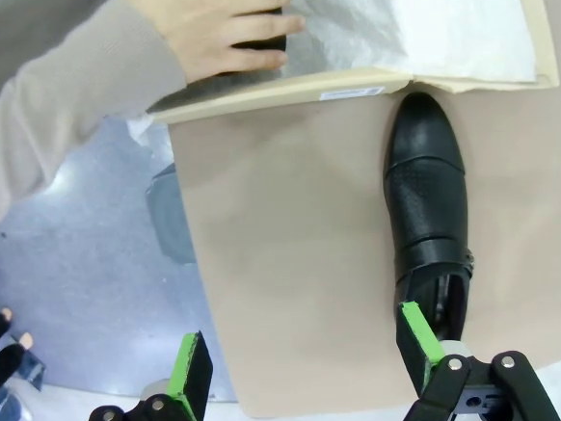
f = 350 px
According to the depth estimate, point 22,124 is 17.9 cm from the camera.
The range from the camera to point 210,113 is 29.8 cm.
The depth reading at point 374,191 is 35.6 cm.
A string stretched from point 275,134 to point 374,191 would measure 11.9 cm.
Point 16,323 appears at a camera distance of 158.7 cm.
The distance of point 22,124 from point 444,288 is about 38.4 cm.
